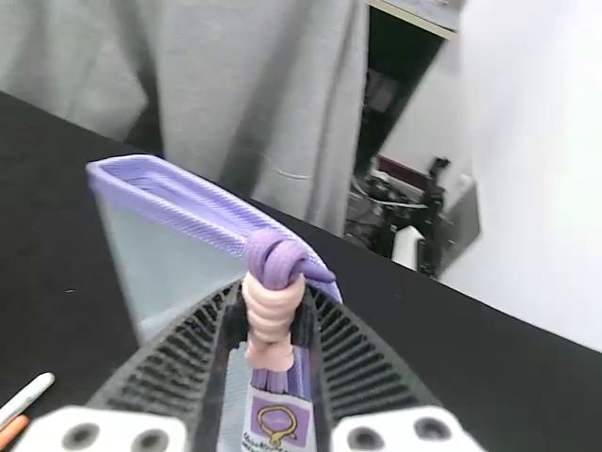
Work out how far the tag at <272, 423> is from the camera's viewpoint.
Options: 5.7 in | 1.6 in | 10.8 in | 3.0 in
5.7 in
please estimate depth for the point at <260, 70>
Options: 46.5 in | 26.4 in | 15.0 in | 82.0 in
26.4 in
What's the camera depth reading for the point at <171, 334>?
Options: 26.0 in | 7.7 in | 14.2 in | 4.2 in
4.2 in
